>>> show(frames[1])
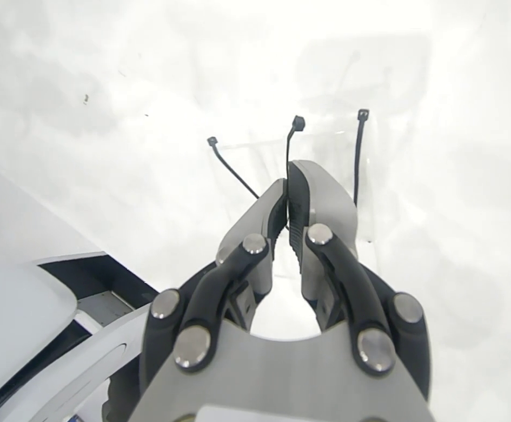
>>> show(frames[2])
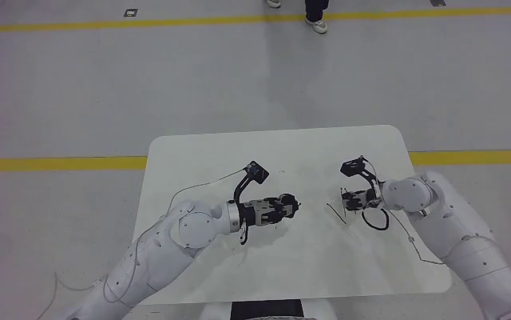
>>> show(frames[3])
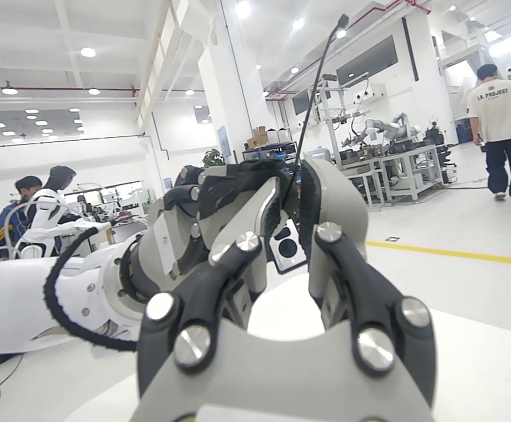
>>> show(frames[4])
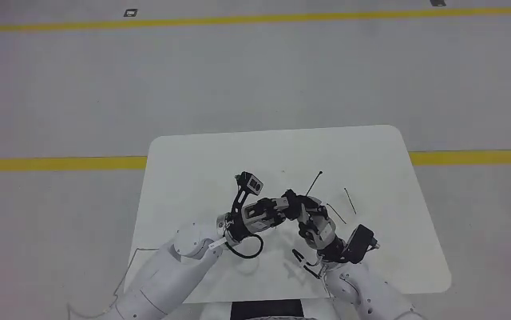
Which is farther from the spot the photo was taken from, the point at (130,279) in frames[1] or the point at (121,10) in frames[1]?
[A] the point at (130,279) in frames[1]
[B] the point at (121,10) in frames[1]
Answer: A
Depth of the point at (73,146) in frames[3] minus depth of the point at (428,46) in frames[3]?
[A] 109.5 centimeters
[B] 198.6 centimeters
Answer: B
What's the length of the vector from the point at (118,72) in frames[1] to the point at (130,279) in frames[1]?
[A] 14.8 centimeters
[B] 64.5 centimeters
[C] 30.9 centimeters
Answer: B
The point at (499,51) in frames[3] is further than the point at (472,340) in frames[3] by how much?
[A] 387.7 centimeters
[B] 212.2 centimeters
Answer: A
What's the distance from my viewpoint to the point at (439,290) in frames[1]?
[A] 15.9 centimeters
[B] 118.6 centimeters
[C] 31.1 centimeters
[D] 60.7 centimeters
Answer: A
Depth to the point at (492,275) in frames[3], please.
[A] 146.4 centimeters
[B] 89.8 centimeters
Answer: A
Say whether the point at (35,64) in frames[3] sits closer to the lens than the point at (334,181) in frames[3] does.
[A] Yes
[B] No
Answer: B
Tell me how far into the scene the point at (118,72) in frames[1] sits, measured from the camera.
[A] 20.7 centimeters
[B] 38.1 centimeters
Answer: A
